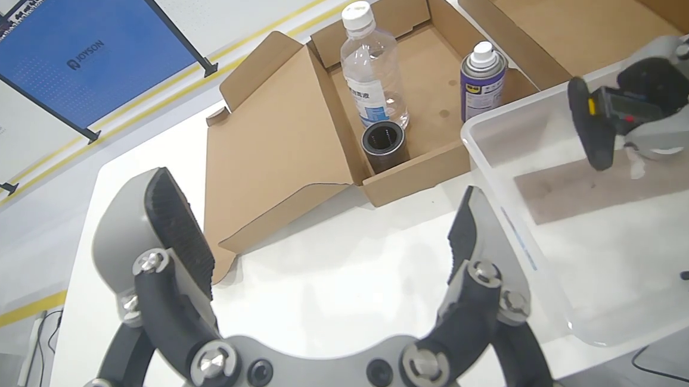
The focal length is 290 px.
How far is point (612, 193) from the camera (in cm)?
27.2
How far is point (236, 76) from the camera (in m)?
0.539
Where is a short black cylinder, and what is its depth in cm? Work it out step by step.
Pixel: (385, 145)
Opposite edges: (365, 154), (405, 135)
Size in the image = sqrt((405 - 365)**2 + (154 - 135)**2) = 44 px
Physical size ~ 4.9 cm
Depth = focal length * physical size / size in the image = 290 * 4.9 / 44 = 32.3 cm
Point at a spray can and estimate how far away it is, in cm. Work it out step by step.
Pixel: (483, 80)
Opposite edges: (460, 81), (504, 81)
Size in the image = 504 - 460 = 44 px
Physical size ~ 4.4 cm
Depth = focal length * physical size / size in the image = 290 * 4.4 / 44 = 29.0 cm
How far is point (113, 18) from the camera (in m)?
2.086
